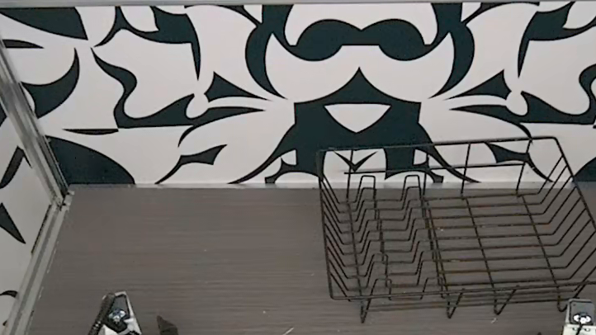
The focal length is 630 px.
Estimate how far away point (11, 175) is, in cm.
112.8
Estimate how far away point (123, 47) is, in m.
1.03
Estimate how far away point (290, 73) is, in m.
1.09
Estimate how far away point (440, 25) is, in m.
1.03
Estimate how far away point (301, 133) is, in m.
1.18
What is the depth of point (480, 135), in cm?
118.2
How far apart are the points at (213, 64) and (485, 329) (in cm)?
64.6
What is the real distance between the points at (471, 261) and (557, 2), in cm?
44.2
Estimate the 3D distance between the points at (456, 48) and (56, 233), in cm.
81.9
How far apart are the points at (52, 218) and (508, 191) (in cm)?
91.6
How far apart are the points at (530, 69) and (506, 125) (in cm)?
12.3
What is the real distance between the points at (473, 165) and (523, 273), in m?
0.23
